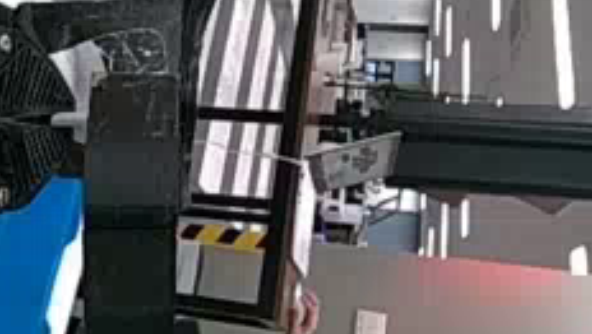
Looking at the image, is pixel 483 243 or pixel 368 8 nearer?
pixel 483 243

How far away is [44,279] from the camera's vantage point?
1.740ft

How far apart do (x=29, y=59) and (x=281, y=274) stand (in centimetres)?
131.3

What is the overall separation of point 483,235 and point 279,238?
5.636 meters

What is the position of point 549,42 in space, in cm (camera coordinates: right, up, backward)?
(236.6, 118.4, -531.2)

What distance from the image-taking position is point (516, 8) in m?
6.305

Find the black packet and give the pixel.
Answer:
(133, 49)

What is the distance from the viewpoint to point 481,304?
234.2 cm

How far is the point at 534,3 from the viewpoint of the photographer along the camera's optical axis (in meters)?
5.767

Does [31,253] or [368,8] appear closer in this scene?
[31,253]

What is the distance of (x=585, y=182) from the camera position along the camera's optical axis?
183.3 centimetres

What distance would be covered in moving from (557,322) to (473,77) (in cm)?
584.0

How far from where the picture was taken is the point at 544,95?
5.273 meters

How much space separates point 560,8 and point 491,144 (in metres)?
3.864

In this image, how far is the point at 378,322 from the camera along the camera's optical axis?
7.775ft

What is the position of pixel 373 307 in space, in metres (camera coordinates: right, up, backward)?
(0.316, -0.581, -2.396)

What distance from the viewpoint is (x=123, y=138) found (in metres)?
0.177
